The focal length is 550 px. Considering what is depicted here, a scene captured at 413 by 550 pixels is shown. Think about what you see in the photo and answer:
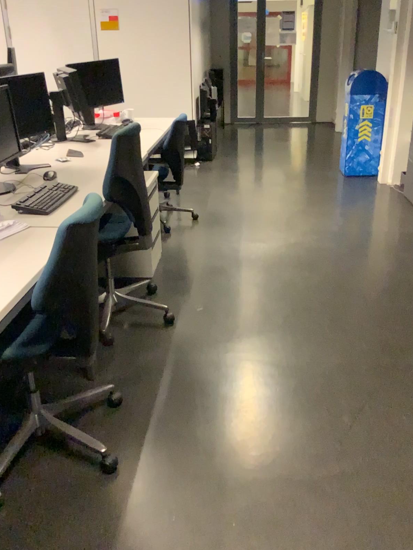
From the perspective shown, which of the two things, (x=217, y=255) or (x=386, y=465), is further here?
(x=217, y=255)

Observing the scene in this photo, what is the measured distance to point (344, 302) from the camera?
320cm

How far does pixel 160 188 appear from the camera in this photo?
176 inches

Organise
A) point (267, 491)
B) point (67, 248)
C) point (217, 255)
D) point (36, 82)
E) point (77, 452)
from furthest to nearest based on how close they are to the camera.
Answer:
point (217, 255) > point (36, 82) > point (77, 452) > point (267, 491) > point (67, 248)

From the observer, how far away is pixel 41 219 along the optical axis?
2378mm

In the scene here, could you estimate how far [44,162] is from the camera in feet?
11.1

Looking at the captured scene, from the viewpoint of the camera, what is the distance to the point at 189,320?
3.06 metres

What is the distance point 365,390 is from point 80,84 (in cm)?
310

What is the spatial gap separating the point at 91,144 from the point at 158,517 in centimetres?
270

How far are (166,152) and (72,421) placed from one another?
2752 millimetres

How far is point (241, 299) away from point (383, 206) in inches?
91.0

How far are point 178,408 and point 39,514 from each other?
2.32 feet

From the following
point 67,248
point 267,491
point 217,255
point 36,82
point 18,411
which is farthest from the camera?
point 217,255

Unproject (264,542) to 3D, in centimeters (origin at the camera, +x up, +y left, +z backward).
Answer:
(-83, -18, -171)

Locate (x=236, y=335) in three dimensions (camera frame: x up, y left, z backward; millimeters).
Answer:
(-320, -155, -2885)

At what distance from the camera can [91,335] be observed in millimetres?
1967

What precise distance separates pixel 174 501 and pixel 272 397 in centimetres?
69

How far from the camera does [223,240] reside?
4.19m

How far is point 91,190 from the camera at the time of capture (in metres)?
2.87

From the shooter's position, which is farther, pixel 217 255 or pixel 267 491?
pixel 217 255

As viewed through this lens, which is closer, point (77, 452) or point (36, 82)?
point (77, 452)

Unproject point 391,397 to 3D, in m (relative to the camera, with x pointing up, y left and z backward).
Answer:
(-0.53, -0.80, -2.36)

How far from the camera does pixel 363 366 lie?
2583 mm
